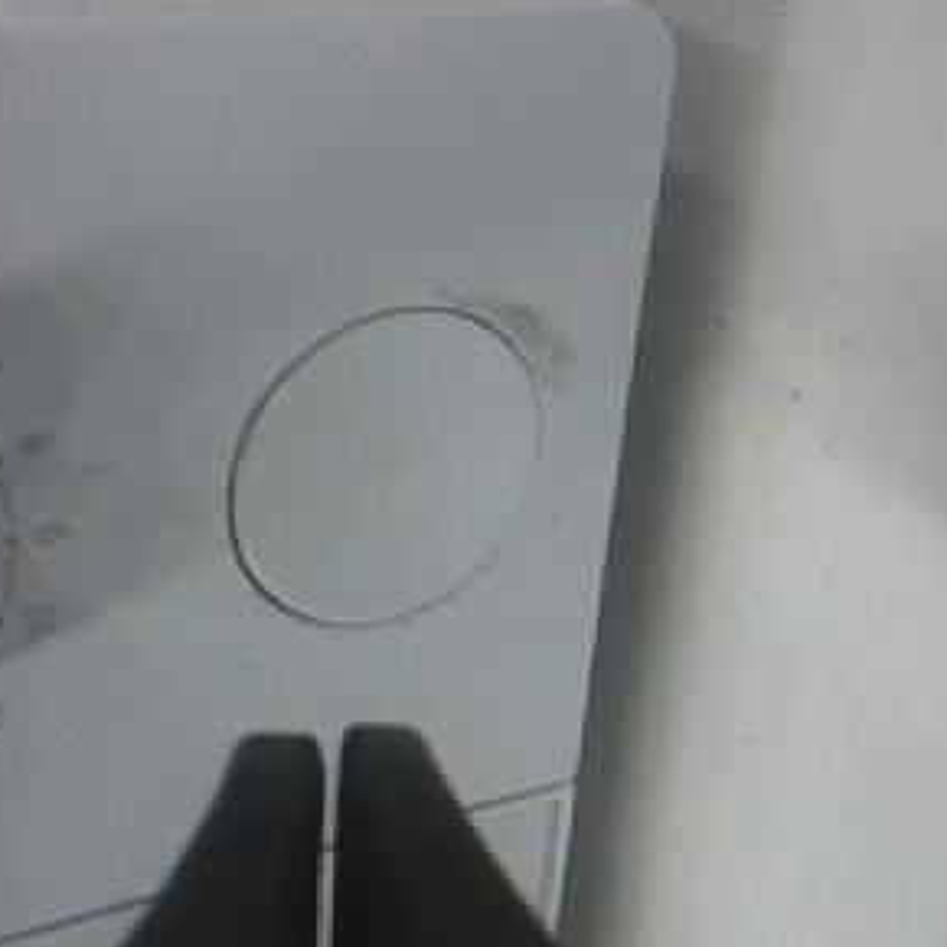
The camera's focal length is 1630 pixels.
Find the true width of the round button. To grasp the round button, the gripper must open about 3.6 centimetres.
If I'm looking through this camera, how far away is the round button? From where the picture was taken, the round button is about 16.4 centimetres away.
